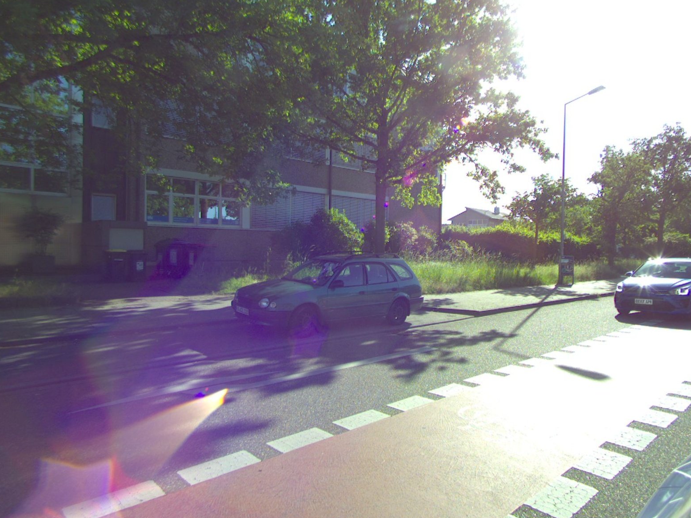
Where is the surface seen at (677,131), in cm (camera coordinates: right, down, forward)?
(2881, -1064, 3886)

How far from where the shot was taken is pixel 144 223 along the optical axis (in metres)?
15.2

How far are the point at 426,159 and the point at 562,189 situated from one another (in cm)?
933

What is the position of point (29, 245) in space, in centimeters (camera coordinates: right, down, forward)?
(-1150, -45, 1572)

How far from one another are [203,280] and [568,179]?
19.9m

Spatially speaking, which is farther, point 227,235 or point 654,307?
point 227,235

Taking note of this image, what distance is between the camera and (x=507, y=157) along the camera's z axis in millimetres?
16492

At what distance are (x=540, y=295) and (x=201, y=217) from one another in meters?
18.3

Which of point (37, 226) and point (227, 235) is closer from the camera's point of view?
point (37, 226)

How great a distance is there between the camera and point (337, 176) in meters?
25.7

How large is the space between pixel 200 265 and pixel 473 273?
34.0 ft

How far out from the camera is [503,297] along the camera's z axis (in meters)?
13.8

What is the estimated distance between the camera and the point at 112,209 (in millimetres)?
18232

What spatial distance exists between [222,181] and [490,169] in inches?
519

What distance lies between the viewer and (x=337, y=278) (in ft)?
31.5

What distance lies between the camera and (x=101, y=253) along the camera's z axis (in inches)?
566

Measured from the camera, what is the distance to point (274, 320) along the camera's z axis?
744 cm

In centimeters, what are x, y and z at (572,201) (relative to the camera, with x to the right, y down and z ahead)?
(1134, -281, 2234)

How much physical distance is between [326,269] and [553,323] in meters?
5.07

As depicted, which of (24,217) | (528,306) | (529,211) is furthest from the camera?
(529,211)

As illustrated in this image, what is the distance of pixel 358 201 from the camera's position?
26.9 metres

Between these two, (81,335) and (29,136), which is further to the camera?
(29,136)

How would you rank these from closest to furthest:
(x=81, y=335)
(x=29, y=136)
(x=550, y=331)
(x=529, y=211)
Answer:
(x=81, y=335), (x=550, y=331), (x=29, y=136), (x=529, y=211)
